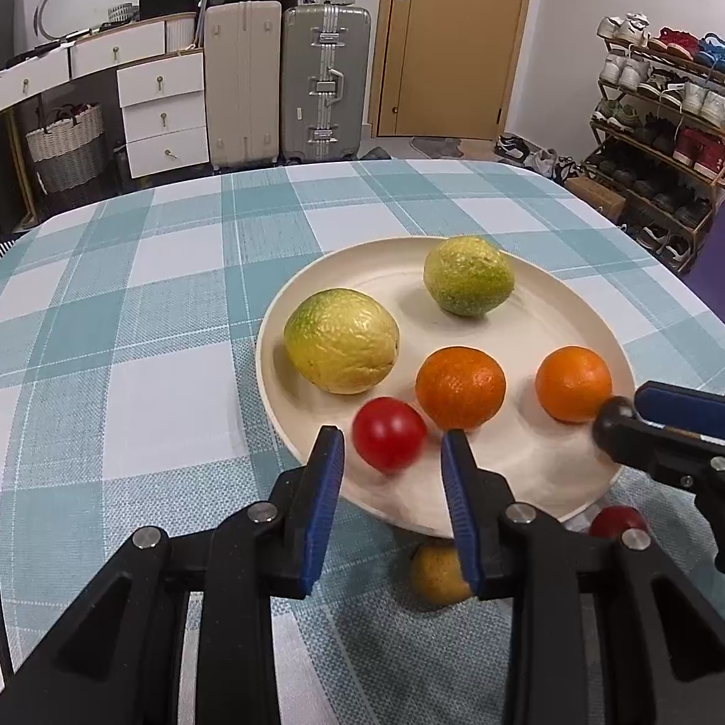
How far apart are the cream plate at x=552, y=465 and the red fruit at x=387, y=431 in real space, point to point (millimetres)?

Roughly 87mm.

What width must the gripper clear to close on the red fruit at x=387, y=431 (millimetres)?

Approximately 28mm.

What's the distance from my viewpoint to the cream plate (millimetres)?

It's roughly 167mm from the lens.

